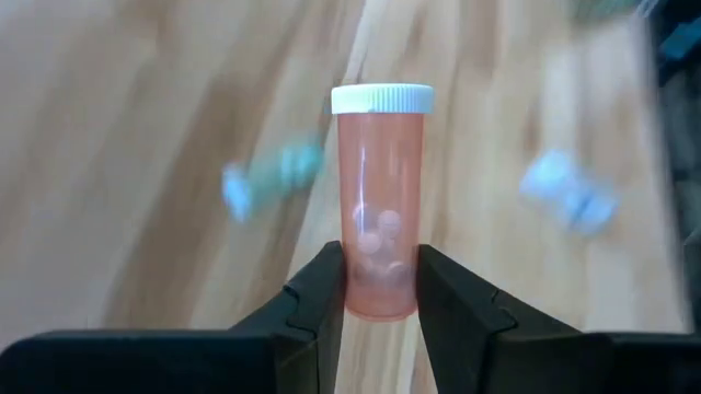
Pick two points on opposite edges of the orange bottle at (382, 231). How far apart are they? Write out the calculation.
Real size ≈ 6.3 cm
Edge pixels: (382, 83), (382, 321)
Size in pixels = 321 - 83 = 238 px
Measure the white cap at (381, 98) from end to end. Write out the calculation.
Real size ≈ 2.6 cm
Edge pixels: (331, 99), (433, 98)
Size in pixels = √((433 - 331)² + (99 - 98)²) = 102 px
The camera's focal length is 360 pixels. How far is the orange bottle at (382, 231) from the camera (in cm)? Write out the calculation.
Distance from the camera = focal length · real size / size in pixels = 360 · 6.3 / 238 = 9.5 cm
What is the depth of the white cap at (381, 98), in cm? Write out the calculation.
Distance from the camera = focal length · real size / size in pixels = 360 · 2.6 / 102 = 9.2 cm
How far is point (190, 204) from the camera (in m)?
0.213
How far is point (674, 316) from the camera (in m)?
0.275
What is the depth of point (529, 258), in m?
0.260
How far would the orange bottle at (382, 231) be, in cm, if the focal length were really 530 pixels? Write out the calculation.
Distance from the camera = focal length · real size / size in pixels = 530 · 6.3 / 238 = 14.0 cm
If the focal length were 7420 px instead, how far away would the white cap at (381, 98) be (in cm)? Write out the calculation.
Distance from the camera = focal length · real size / size in pixels = 7420 · 2.6 / 102 = 189.1 cm
